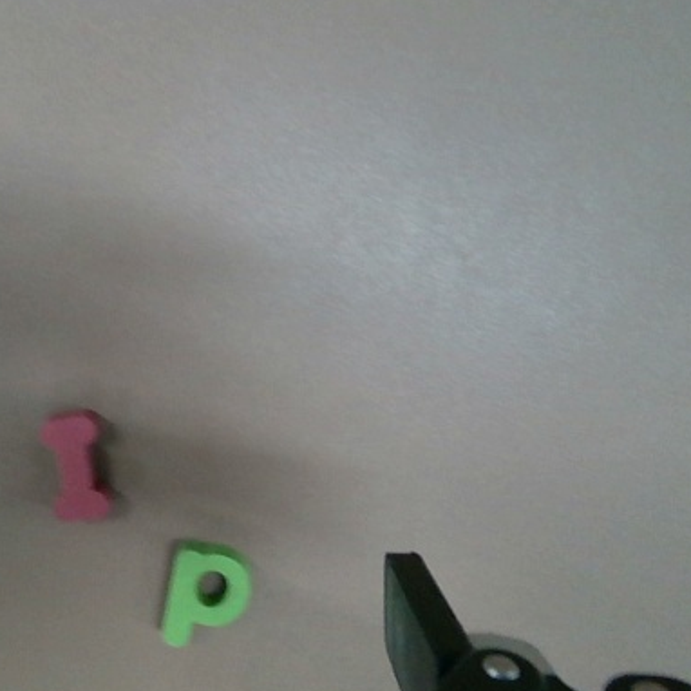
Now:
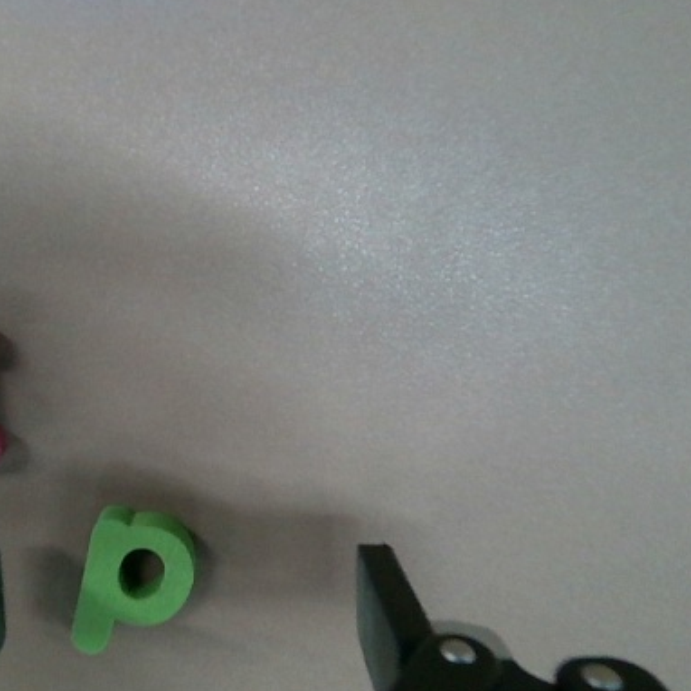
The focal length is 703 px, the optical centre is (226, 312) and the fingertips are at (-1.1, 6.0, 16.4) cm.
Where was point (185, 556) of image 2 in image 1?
[244, 575]
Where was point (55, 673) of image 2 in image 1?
[153, 663]
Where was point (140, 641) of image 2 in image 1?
[214, 636]
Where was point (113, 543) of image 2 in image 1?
[190, 567]
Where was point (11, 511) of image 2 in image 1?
[120, 548]
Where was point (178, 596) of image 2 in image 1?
[239, 604]
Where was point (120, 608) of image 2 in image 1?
[197, 614]
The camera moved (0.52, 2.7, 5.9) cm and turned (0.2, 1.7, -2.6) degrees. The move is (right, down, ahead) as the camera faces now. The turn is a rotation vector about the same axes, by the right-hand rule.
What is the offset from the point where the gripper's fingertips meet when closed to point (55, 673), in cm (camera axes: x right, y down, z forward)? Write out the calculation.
In image 1: (153, 663)
Lens distortion: small
Without the rotation = (153, 663) rotated by (-0.2, -1.7, 2.6) degrees = (116, 663)
Shift in x = 116 − 55 = 61 px
Pixels from centre = 116 − 226 = -110 px
Depth = (focal length × move right − pixels from centre × move ahead) / shift = (703 × 0.52 − (-110) × 5.9) / 61 = (365.56 − (-649)) / 61 = 1014.56 / 61 = 16.6 cm
Right of the camera = (x − centre x) × depth / focal length = (55 − 226) × 16.6 / 703 = -4.0 cm
Down from the camera = (y − centre y) × depth / focal length = (673 − 312) × 16.6 / 703 = 8.5 cm
Offset = (right, down, depth) − fingertips = (-4.0, 8.5, 16.6) − (-1.1, 6.0, 16.4) = (-2.9, 2.5, 0.2) cm
Between the fingers? no
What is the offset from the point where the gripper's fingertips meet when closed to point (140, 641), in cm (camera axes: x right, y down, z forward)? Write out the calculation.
In image 1: (214, 636)
Lens distortion: small
Without the rotation = (214, 636) rotated by (-0.2, -1.7, 2.6) degrees = (178, 638)
Shift in x = 178 − 140 = 38 px
Pixels from centre = 178 − 226 = -48 px
Depth = (focal length × move right − pixels from centre × move ahead) / shift = (703 × 0.52 − (-48) × 5.9) / 38 = (365.56 − (-283.2)) / 38 = 648.76 / 38 = 17.1 cm
Right of the camera = (x − centre x) × depth / focal length = (140 − 226) × 17.1 / 703 = -2.1 cm
Down from the camera = (y − centre y) × depth / focal length = (641 − 312) × 17.1 / 703 = 8.0 cm
Offset = (right, down, depth) − fingertips = (-2.1, 8.0, 17.1) − (-1.1, 6.0, 16.4) = (-1.0, 2.0, 0.7) cm
Between the fingers? no
